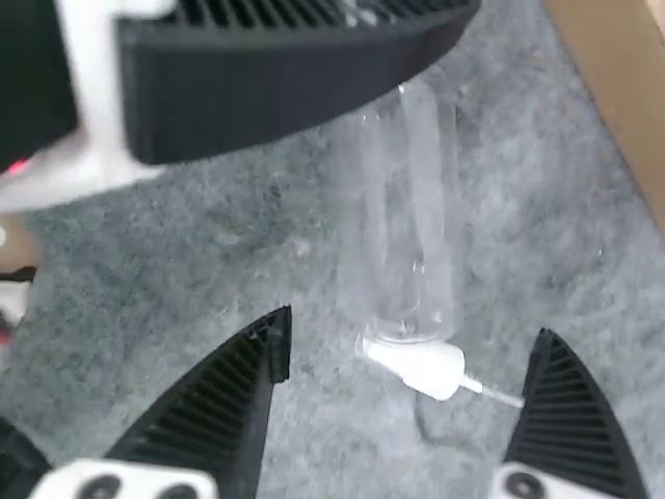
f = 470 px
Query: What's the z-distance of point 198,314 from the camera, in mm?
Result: 191 mm
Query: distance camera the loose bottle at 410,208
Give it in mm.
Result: 184 mm
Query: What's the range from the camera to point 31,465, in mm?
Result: 202 mm
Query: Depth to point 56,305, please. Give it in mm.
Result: 188 mm
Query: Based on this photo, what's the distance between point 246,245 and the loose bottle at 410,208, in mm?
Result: 66 mm
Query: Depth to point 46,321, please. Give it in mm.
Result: 190 mm
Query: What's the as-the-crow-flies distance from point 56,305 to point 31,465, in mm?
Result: 76 mm
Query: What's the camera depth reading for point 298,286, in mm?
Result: 190 mm
